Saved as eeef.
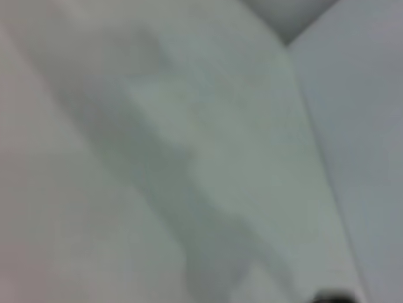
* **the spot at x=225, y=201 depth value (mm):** 386
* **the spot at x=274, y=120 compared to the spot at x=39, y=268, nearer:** spot at x=39, y=268
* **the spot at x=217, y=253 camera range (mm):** 341
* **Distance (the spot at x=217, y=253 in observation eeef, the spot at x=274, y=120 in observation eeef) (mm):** 229
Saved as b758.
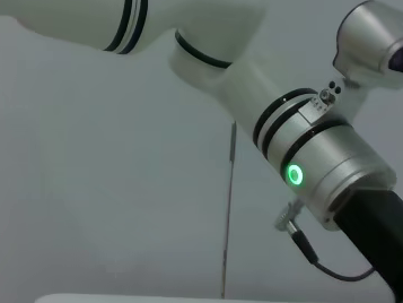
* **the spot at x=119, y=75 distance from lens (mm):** 783
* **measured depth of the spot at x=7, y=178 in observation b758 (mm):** 805
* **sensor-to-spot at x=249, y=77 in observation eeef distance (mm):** 559
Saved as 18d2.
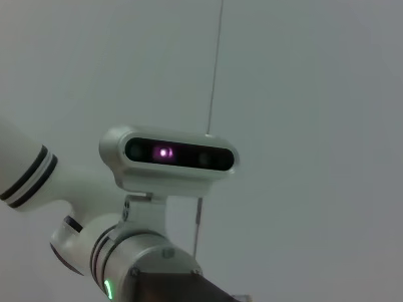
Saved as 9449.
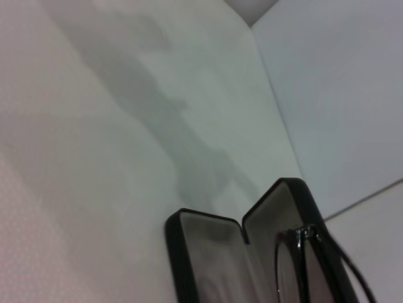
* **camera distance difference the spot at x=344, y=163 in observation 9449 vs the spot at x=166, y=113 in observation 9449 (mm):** 95
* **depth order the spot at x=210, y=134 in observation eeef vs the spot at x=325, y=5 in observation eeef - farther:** spot at x=325, y=5 in observation eeef
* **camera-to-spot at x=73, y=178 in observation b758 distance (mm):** 806
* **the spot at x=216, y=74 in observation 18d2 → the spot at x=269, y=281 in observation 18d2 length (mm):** 289
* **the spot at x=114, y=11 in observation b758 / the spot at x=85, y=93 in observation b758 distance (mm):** 327
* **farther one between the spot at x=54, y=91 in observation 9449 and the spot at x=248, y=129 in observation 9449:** spot at x=248, y=129 in observation 9449
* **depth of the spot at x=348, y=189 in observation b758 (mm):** 480
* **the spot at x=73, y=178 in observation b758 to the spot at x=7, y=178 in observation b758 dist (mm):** 80
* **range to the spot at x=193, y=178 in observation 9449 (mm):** 322
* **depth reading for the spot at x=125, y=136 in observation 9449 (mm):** 288
